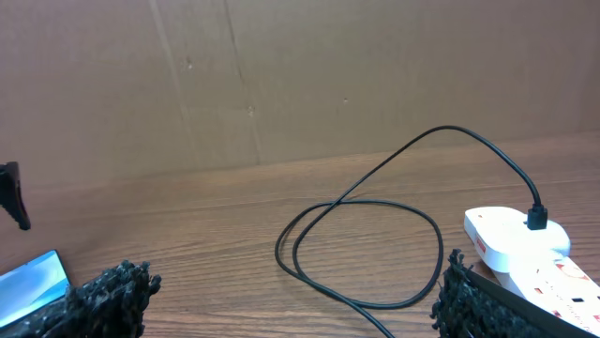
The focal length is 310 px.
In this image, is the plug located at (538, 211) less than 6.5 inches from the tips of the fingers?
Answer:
No
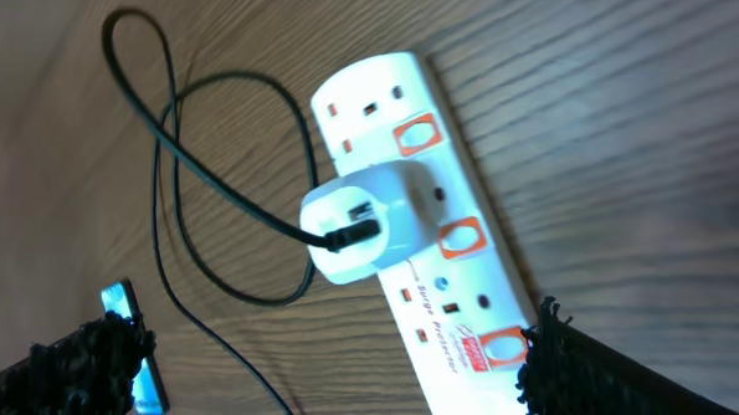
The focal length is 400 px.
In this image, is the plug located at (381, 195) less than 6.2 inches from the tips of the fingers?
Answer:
Yes
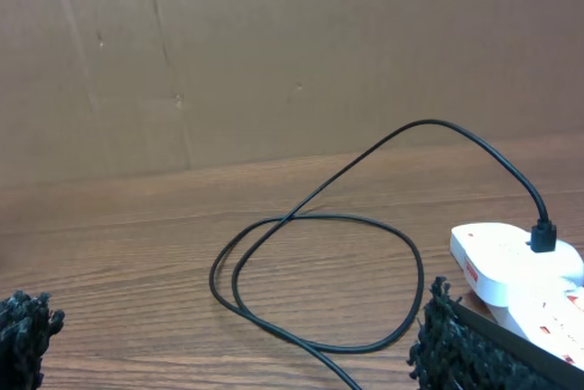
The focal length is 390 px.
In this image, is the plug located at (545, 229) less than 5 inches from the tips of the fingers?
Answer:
No
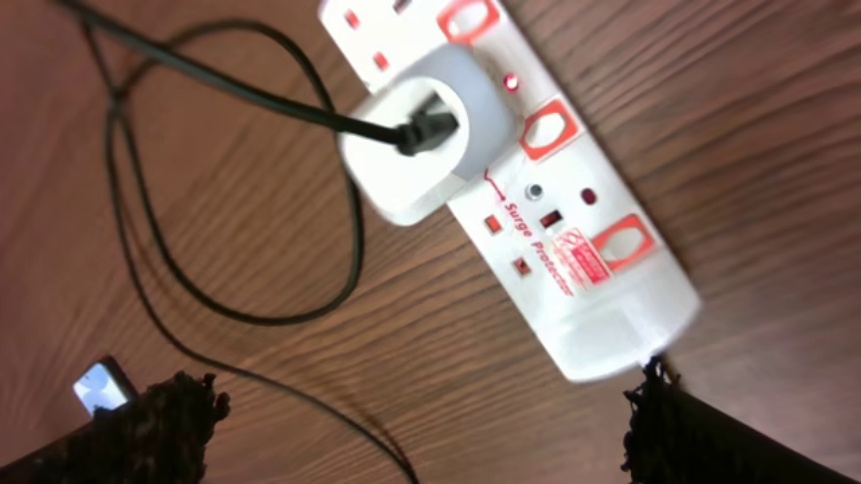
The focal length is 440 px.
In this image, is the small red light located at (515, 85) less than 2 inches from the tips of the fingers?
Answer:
No
